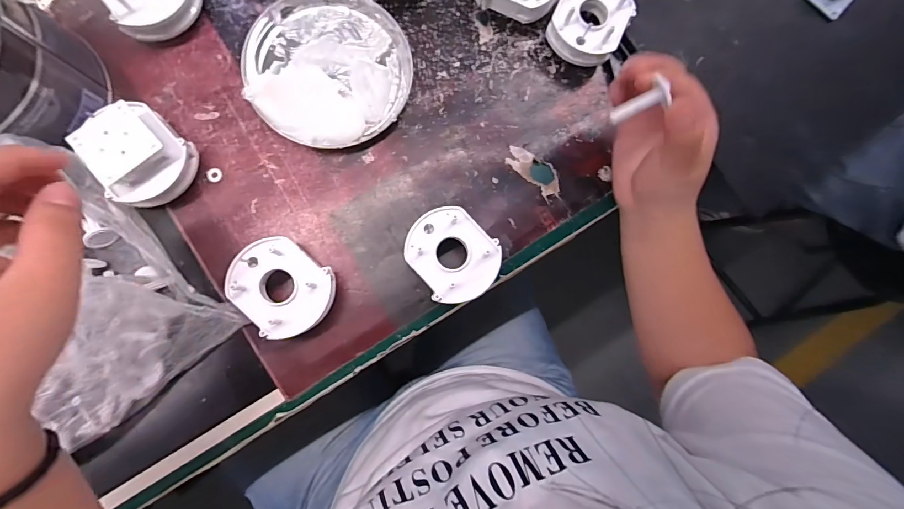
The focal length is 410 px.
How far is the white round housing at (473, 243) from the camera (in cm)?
31.4
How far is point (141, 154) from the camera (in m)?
0.270
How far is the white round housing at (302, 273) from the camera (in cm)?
30.1
